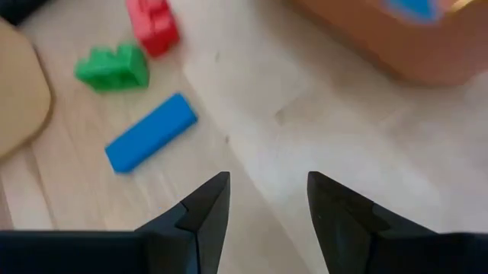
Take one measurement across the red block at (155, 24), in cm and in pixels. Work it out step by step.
Actual size ≈ 4.0 cm
Edges: (134, 30), (174, 19)
Size in pixels = √((174 − 134)² + (30 − 19)²) = 41 px
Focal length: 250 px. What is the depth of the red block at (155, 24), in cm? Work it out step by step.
Distance from the camera = focal length × actual size / size in pixels = 250 × 4.0 / 41 = 24.4 cm
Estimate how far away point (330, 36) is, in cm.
22.2
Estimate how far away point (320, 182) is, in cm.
9.2
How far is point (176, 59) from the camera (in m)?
0.255
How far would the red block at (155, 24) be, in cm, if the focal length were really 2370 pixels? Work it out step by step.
Distance from the camera = focal length × actual size / size in pixels = 2370 × 4.0 / 41 = 231.2 cm
